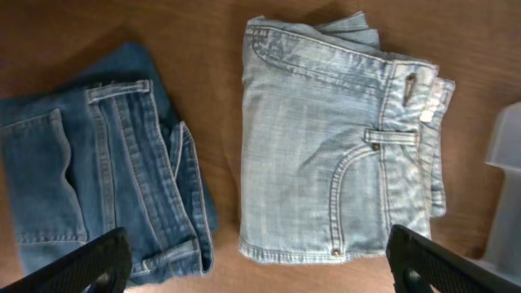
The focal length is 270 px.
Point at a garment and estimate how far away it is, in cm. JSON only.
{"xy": [346, 101], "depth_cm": 25.9}
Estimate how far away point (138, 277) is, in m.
0.277
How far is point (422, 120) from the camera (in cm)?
26.2
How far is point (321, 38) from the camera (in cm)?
24.0
